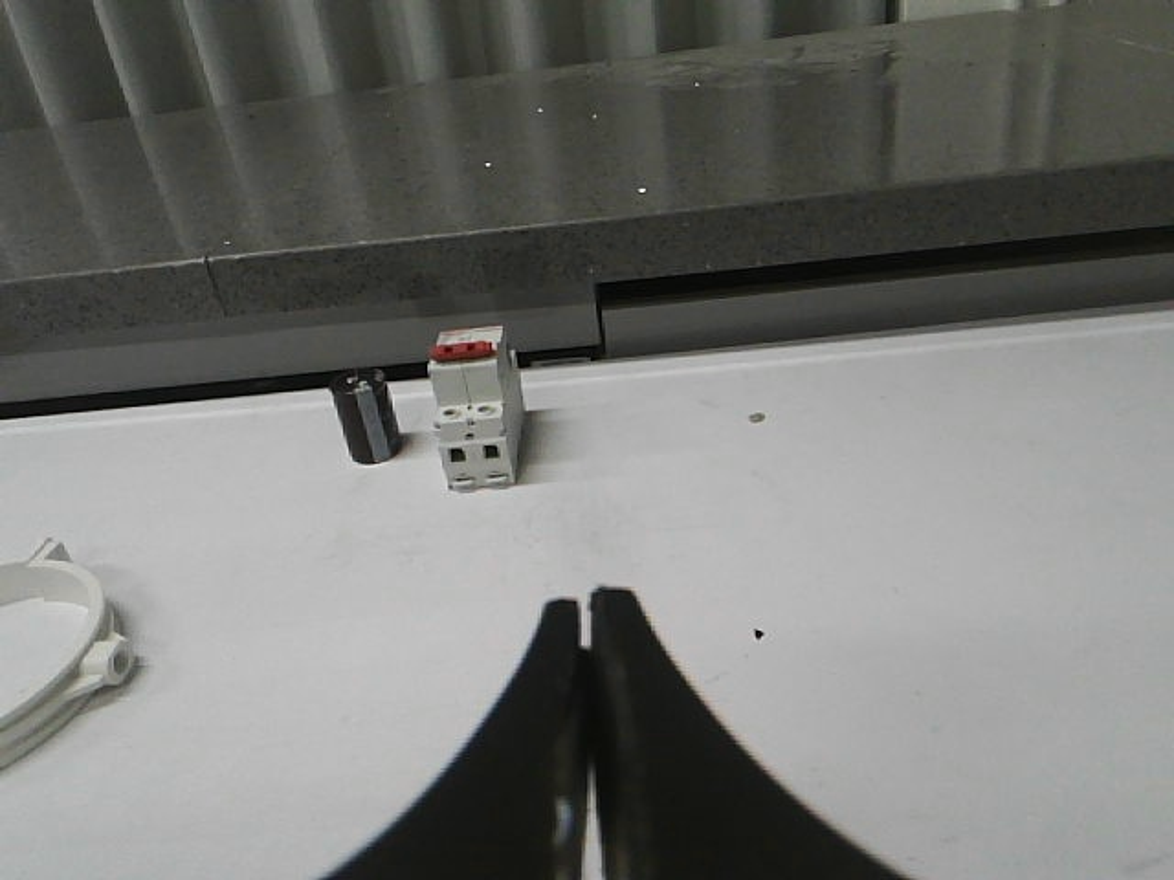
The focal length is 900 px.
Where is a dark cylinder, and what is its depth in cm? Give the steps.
Location: (360, 389)
Endpoints: (354, 371), (379, 461)
Size in the image = √((379 − 354)² + (461 − 371)²) = 93 px
Real size ≈ 5.2 cm
Depth = focal length × real size / size in the image = 900 × 5.2 / 93 = 50.3 cm
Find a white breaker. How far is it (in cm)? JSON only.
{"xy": [474, 376], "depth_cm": 45.4}
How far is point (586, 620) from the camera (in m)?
0.281
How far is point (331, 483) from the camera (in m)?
0.495
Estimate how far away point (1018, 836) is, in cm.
27.1
